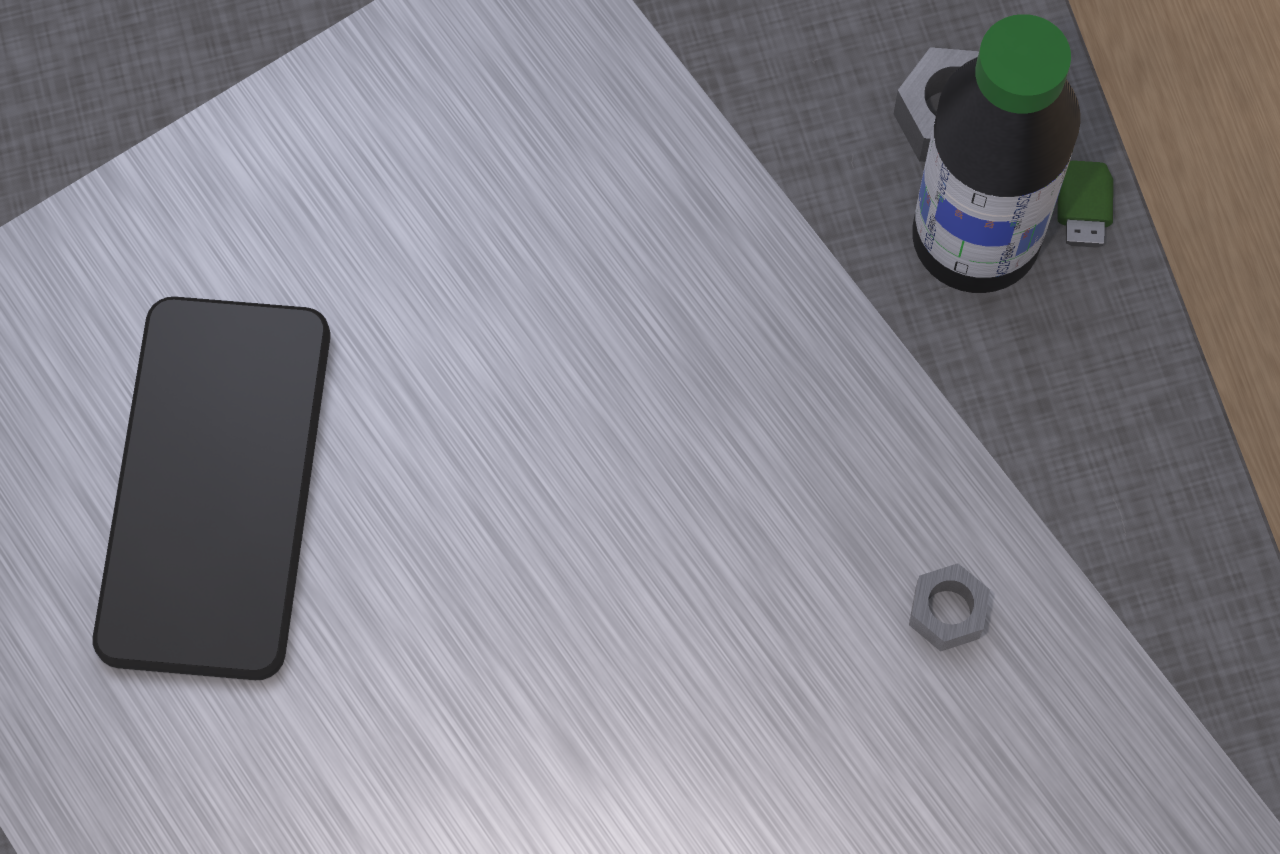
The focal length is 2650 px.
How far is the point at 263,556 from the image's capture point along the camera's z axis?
0.956 meters

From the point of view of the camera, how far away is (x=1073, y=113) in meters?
0.903

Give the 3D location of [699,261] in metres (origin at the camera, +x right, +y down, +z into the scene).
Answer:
(0.022, -0.063, 1.003)

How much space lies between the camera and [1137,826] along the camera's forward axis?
0.928 metres

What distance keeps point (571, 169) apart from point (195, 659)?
0.236 m

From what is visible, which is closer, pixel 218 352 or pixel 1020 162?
pixel 1020 162

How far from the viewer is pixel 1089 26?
6.324 ft

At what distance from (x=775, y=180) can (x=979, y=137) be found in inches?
5.30

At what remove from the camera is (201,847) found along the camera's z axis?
36.54 inches

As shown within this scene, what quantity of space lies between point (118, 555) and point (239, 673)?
63 millimetres

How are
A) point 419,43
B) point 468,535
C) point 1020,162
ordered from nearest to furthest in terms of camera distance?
point 1020,162 → point 468,535 → point 419,43

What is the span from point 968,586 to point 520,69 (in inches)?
10.60

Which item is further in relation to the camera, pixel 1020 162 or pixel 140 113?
pixel 140 113

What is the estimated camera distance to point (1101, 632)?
0.952 meters

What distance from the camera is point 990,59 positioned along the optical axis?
871 mm

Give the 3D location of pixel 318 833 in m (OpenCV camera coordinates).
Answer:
(-0.113, 0.142, 0.929)

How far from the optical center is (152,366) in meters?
0.981
